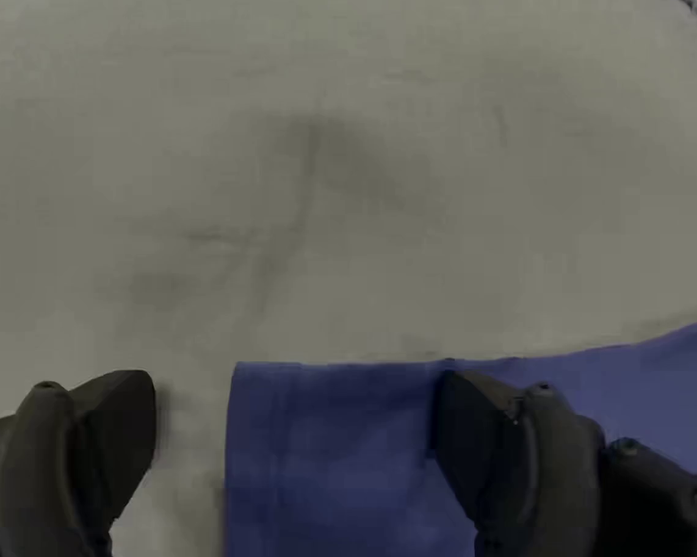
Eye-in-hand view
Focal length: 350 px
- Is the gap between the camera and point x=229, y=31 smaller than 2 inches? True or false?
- false
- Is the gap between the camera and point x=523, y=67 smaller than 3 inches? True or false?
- false
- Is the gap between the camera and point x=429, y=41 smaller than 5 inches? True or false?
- false
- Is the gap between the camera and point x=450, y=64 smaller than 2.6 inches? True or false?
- false
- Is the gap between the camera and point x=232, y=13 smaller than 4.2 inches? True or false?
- false
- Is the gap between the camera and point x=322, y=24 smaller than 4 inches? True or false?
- false
